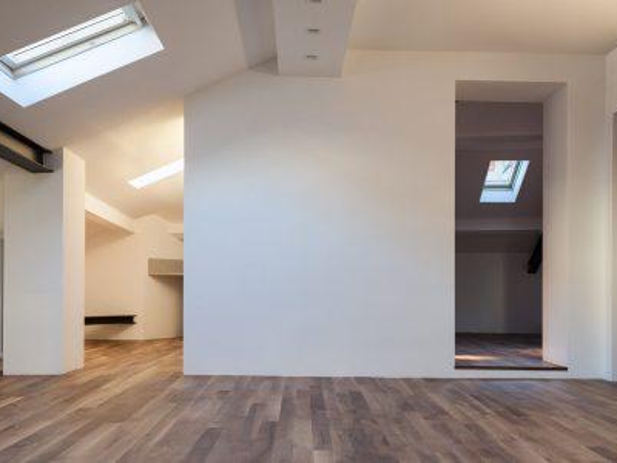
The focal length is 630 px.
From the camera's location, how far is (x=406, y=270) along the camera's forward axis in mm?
6104

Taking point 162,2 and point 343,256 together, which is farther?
point 343,256

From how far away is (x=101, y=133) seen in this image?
20.6ft

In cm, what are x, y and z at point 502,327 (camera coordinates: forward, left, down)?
(1055, -325, 162)

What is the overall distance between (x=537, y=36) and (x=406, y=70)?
1236 mm

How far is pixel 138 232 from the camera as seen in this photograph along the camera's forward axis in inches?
401

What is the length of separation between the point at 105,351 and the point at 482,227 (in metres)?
5.93

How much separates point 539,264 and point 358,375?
5.47m

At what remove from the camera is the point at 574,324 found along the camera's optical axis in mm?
6069

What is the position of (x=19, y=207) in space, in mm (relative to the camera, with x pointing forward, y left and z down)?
(6223, 2867, -237)

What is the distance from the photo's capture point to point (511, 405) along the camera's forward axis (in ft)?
15.7

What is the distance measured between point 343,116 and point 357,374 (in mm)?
2516

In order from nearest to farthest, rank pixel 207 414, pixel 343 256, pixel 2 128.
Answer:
pixel 207 414 < pixel 2 128 < pixel 343 256

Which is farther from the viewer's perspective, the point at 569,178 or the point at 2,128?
the point at 569,178

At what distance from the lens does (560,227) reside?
246 inches

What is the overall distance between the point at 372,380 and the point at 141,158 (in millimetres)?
3878

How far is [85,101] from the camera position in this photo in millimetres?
5359

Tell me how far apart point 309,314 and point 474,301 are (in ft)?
17.5

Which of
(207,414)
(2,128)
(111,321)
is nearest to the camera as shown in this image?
(207,414)

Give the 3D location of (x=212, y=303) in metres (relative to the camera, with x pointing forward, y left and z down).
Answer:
(6.11, 0.94, 0.70)

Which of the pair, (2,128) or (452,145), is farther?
(452,145)

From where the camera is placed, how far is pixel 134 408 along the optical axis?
182 inches

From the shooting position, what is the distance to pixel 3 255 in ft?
20.9
